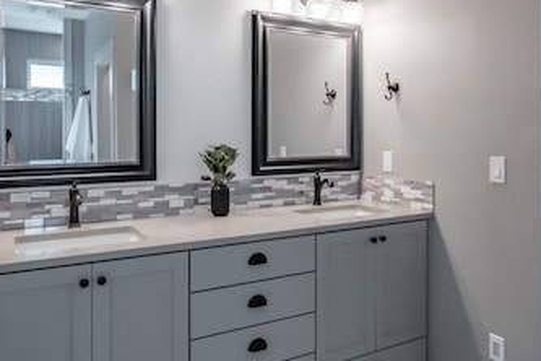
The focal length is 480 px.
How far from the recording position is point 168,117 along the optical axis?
2.46 m

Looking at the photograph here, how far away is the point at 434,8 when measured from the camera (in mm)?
2492

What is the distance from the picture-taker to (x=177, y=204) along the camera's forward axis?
2515mm

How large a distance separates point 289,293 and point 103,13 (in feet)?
5.14

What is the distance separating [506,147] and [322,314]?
3.76ft

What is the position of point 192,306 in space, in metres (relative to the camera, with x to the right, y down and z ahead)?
(-0.31, 0.49, 2.01)

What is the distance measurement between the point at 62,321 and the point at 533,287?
1.91m

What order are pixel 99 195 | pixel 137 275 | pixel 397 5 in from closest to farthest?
pixel 137 275, pixel 99 195, pixel 397 5

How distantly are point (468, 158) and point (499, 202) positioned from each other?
255mm

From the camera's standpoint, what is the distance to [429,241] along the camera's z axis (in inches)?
105

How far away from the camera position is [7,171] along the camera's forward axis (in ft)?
6.88

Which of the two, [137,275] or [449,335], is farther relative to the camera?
[449,335]

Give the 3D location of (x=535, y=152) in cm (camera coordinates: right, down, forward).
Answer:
(115, -13, 209)

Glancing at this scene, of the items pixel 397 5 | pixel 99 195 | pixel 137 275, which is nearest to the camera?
pixel 137 275

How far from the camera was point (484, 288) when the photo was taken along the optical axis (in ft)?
7.84

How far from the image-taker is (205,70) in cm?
254

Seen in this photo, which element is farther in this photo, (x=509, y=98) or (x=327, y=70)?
(x=327, y=70)

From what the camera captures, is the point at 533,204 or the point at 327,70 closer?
the point at 533,204

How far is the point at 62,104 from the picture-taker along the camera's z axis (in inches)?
86.3

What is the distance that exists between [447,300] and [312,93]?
135 cm

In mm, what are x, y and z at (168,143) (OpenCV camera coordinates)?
(-522, -194, 2472)

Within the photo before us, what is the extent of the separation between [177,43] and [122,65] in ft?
1.04

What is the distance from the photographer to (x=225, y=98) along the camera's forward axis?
2.61 metres
